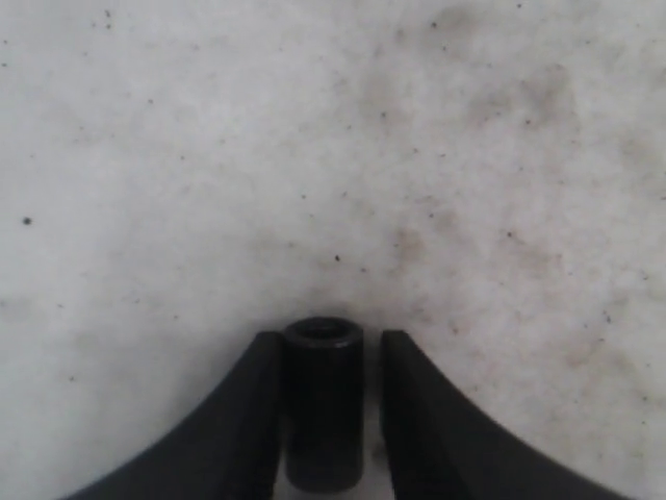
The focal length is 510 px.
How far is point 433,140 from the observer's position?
0.381ft

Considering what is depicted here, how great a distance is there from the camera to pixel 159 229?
11.3 cm

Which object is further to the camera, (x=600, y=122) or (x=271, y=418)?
(x=600, y=122)

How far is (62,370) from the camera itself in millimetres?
116

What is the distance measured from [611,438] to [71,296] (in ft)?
0.447

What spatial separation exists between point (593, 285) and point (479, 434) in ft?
0.220

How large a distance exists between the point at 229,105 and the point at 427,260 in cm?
5.7

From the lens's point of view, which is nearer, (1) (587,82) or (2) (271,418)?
(2) (271,418)

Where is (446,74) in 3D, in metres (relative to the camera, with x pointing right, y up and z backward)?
(0.025, 0.034, -0.114)

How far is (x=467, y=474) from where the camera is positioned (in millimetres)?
65

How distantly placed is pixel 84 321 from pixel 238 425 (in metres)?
0.056

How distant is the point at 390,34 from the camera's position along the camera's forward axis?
0.111 meters

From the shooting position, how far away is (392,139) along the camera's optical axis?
11.5cm

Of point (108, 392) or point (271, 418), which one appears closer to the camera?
point (271, 418)

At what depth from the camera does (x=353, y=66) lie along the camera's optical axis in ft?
0.366

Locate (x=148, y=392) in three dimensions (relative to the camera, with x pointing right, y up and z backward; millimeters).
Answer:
(-43, -38, -119)

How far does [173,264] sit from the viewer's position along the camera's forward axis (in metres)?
0.115

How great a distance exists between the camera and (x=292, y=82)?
11.1 centimetres

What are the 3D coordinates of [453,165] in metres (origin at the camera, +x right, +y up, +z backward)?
(0.028, 0.014, -0.117)

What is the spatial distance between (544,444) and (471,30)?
0.103 m

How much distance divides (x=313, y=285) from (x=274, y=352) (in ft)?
0.068
